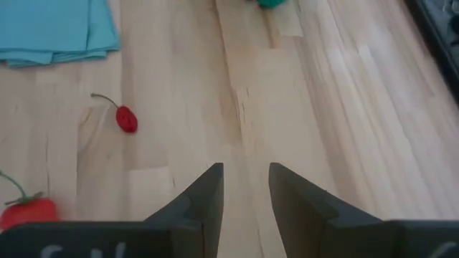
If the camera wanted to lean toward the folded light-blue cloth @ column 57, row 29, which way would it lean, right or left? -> Left.
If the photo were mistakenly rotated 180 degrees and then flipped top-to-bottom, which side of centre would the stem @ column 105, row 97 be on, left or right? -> Right.
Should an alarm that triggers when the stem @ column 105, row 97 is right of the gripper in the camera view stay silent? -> Yes.
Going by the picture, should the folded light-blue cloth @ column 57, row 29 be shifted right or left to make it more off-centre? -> Left.
